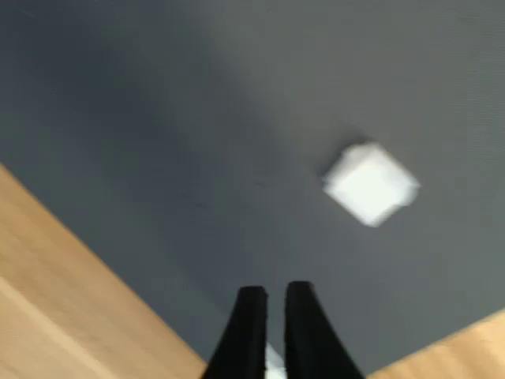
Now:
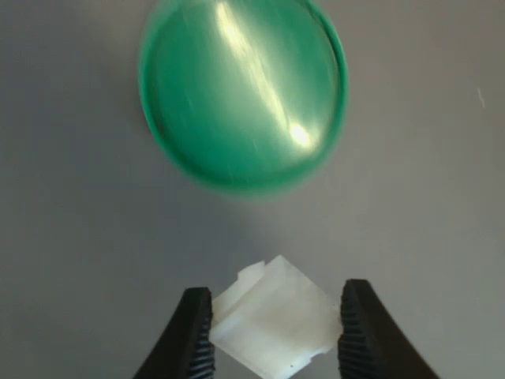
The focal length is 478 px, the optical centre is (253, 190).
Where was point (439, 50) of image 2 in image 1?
out of view
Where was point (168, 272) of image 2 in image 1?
out of view
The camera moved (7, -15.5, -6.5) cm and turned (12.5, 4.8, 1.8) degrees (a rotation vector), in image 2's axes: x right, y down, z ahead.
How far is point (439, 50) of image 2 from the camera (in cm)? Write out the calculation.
Same point in image 1: out of view, so can't triangulate
Depth ≈ 21.2 cm
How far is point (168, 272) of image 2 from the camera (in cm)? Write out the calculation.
Same point in image 1: out of view, so can't triangulate
Depth ≈ 21.6 cm
